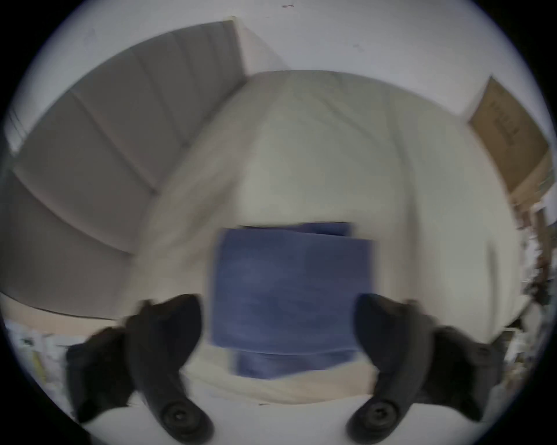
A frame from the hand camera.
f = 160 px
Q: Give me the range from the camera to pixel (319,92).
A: 0.464 metres
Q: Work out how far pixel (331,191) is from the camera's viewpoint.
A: 0.288 metres
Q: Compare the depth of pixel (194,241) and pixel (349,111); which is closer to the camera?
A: pixel (194,241)
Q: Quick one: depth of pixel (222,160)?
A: 0.340 metres
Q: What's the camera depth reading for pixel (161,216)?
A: 0.289 metres
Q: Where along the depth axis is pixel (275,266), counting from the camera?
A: 0.208 metres
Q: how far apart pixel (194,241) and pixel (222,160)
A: 0.190 metres
